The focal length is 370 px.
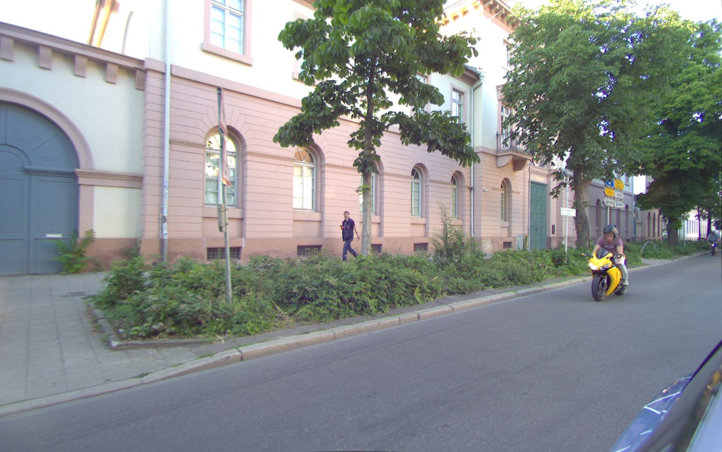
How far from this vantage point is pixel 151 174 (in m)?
10.1

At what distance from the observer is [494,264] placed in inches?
422

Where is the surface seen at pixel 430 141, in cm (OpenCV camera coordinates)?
(152, -158, 761)

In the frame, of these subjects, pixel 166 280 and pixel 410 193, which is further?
pixel 410 193

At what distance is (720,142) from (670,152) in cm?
401

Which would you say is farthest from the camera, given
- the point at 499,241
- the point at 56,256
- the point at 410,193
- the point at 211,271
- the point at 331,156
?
the point at 499,241

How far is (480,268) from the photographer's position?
9705mm

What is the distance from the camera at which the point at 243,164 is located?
39.4 ft

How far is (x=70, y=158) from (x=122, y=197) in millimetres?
1450

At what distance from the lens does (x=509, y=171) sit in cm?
2164

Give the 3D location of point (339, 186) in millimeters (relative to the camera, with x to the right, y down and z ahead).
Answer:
(-621, -1302, 14259)

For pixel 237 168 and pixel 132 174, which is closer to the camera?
pixel 132 174

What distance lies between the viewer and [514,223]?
2193cm

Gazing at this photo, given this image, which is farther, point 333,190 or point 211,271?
point 333,190

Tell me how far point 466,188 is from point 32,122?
17.5 metres

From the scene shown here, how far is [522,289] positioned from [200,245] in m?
8.80

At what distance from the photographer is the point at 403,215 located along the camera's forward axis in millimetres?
16528

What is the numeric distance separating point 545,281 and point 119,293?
10431mm

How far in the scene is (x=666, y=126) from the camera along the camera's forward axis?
2954 centimetres

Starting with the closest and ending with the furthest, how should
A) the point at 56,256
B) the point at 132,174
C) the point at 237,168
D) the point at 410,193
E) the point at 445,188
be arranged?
the point at 56,256
the point at 132,174
the point at 237,168
the point at 410,193
the point at 445,188

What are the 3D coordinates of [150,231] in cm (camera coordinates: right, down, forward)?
(-554, 25, 1007)

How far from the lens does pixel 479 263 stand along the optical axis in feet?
36.6

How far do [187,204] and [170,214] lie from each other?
0.52 m
